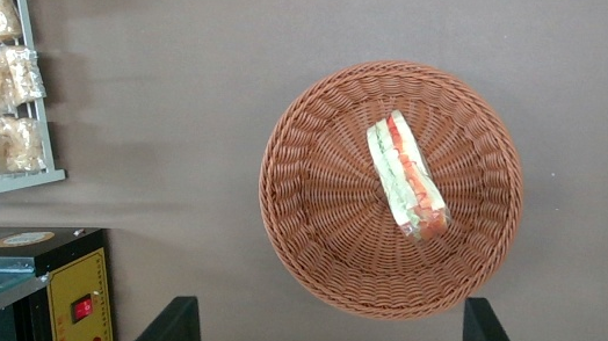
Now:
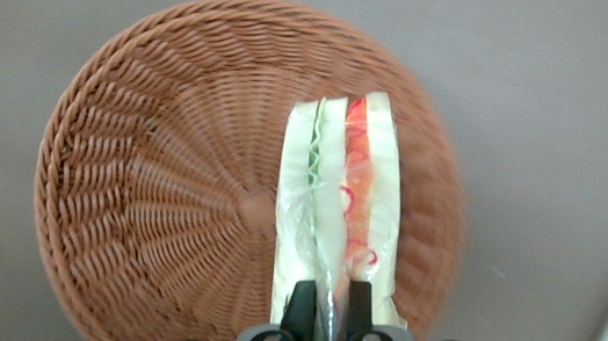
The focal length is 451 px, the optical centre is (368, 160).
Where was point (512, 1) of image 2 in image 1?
[493, 6]
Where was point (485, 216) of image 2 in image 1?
[529, 142]
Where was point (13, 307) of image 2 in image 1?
[263, 306]
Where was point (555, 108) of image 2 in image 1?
[547, 58]
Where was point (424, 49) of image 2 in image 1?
[451, 55]
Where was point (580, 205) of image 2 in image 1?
[588, 112]
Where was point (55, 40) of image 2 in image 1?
[234, 137]
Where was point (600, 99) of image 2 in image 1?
[573, 41]
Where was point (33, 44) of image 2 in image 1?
[223, 144]
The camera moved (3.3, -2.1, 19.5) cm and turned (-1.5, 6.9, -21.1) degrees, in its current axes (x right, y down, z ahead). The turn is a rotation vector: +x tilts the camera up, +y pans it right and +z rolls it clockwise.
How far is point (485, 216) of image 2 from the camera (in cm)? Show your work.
Same point in image 1: (529, 142)
Lens distortion: small
With the camera's turn undone = (529, 142) rotated by (1.5, -6.9, 21.1) degrees = (469, 179)
Shift in y = 179 - 216 = -37 px
Pixels from centre = 179 - 160 = 19 px
Depth = (focal length · move down - pixels from centre · move ahead) / shift = (451 · (-2.1) - 19 · 19.5) / (-37) = (-947.1 - 370.5) / (-37) = -1317.6 / (-37) = 35.6 cm
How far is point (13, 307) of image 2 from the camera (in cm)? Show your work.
Same point in image 1: (263, 306)
Lens distortion: small
With the camera's turn undone = (263, 306) rotated by (1.5, -6.9, 21.1) degrees = (160, 240)
Shift in x = 160 - 13 = 147 px
Pixels from centre = 160 - 368 = -208 px
Depth = (focal length · move right - pixels from centre · move ahead) / shift = (451 · 3.3 - (-208) · 19.5) / 147 = (1488.3 - (-4056)) / 147 = 5544.3 / 147 = 37.7 cm
